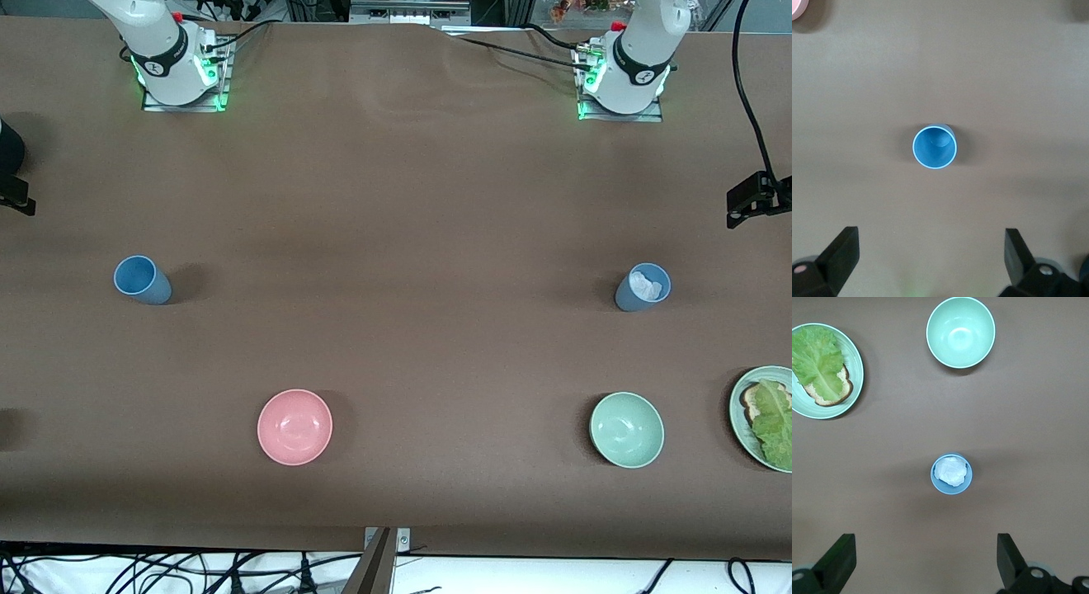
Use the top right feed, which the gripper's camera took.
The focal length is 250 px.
how far ahead of the gripper tips is the empty cup at (933, 146) along its axis
approx. 0.377 metres

Aligning with the empty cup at (933, 146). Lateral correction? Vertical correction?
0.022 metres left and 0.009 metres up

